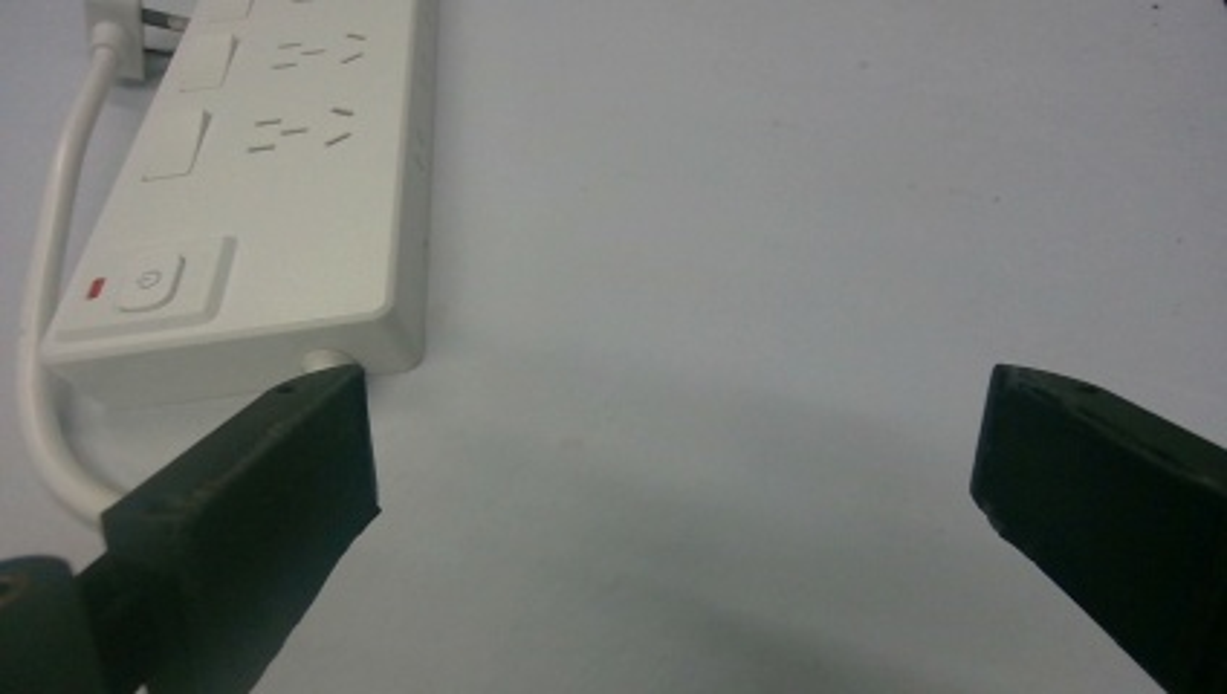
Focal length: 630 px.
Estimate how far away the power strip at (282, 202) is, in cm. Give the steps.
Actual size ≈ 8.9 cm
Endpoints: (110, 197), (425, 207)
Size in the image = √((425 − 110)² + (207 − 197)²) = 315 px
Depth = focal length × actual size ÷ size in the image = 630 × 8.9 ÷ 315 = 17.8 cm
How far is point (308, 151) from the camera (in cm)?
18.9
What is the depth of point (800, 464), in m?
0.155
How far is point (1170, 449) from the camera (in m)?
0.067
